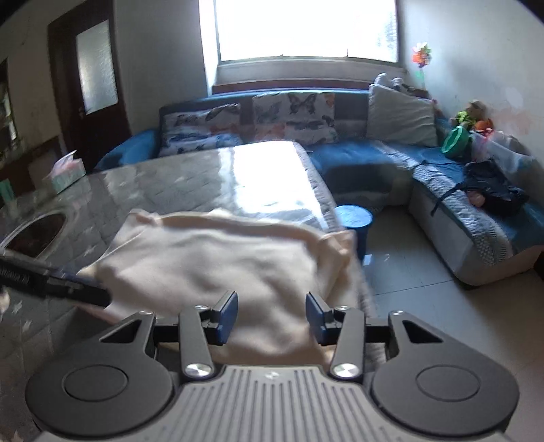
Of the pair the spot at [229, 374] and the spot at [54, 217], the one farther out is the spot at [54, 217].
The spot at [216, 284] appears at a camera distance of 20.2 cm.
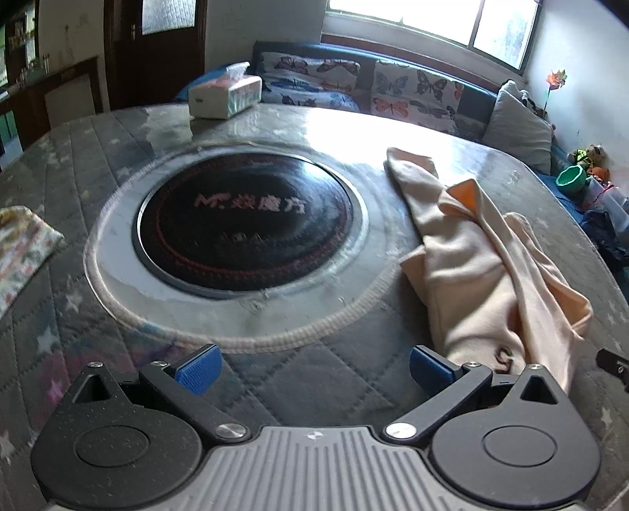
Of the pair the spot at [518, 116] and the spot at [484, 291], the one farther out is the spot at [518, 116].
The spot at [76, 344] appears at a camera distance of 15.1 cm.
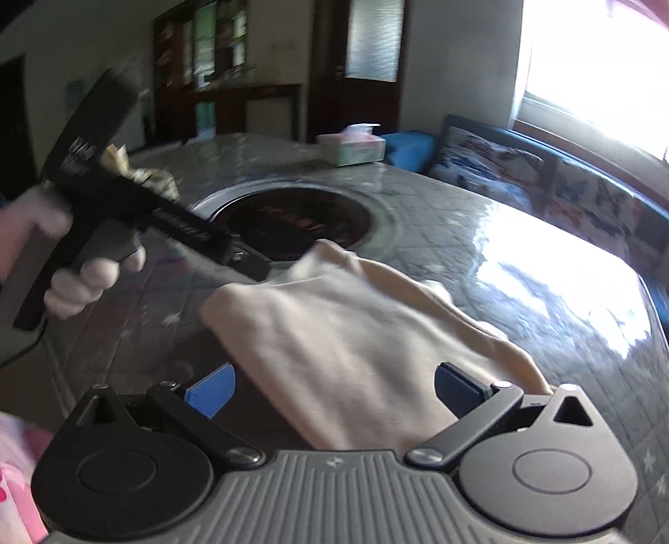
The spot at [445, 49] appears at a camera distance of 145.5 cm.
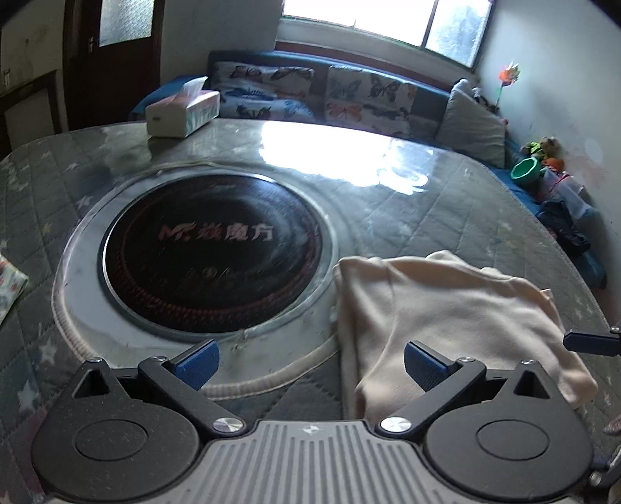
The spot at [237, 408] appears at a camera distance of 15.6 cm.
